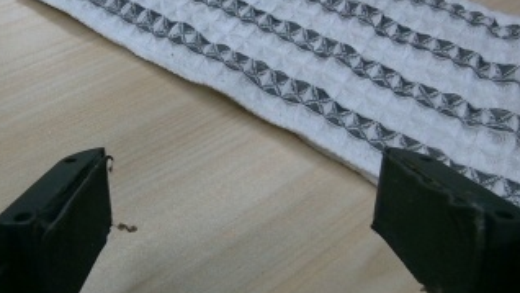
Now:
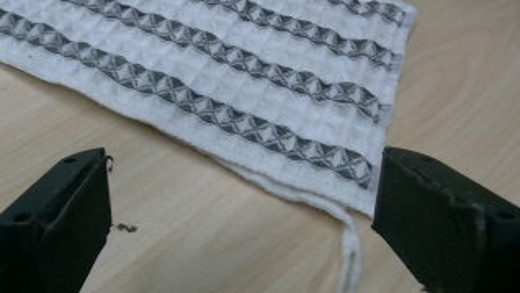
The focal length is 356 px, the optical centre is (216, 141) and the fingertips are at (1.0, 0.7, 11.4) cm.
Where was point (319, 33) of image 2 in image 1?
[460, 55]
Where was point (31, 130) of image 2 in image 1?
[176, 128]
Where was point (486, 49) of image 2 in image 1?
out of view
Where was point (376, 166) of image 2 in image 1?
out of view
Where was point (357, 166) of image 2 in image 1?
out of view
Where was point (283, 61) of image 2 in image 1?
[426, 81]
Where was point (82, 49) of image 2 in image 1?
[222, 52]
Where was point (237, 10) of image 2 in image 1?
[373, 25]
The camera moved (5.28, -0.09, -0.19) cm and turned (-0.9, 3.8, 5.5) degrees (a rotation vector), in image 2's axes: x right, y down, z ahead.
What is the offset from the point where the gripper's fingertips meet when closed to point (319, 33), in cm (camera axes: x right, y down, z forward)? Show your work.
Match in image 1: (460, 55)
Lens distortion: small
Without the rotation = (460, 55) rotated by (0.9, -3.8, -5.5) degrees = (419, 32)
Shift in x = 419 - 319 = 100 px
Pixels from centre = 419 - 216 = 203 px
Depth = (focal length * move right - pixels from centre * move ahead) / shift = (356 * 5.28 - 203 * (-0.19)) / 100 = (1879.68 - (-38.57)) / 100 = 1918.25 / 100 = 19.2 cm
Right of the camera = (x - centre x) * depth / focal length = (319 - 216) * 19.2 / 356 = 5.6 cm
Down from the camera = (y - centre y) * depth / focal length = (33 - 141) * 19.2 / 356 = -5.8 cm
Offset = (right, down, depth) - fingertips = (5.6, -5.8, 19.2) - (1.0, 0.7, 11.4) = (4.6, -6.5, 7.8) cm
Between the fingers? no
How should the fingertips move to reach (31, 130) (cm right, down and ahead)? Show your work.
Match in image 1: (176, 128)
Lens distortion: small
Without the rotation = (176, 128) rotated by (0.9, -3.8, -5.5) degrees = (151, 127)
Shift in x = 151 - 31 = 120 px
Pixels from centre = 151 - 216 = -65 px
Depth = (focal length * move right - pixels from centre * move ahead) / shift = (356 * 5.28 - (-65) * (-0.19)) / 120 = (1879.68 - 12.35) / 120 = 1867.33 / 120 = 15.6 cm
Right of the camera = (x - centre x) * depth / focal length = (31 - 216) * 15.6 / 356 = -8.1 cm
Down from the camera = (y - centre y) * depth / focal length = (130 - 141) * 15.6 / 356 = -0.5 cm
Offset = (right, down, depth) - fingertips = (-8.1, -0.5, 15.6) - (1.0, 0.7, 11.4) = (-9.1, -1.2, 4.2) cm
Between the fingers? no
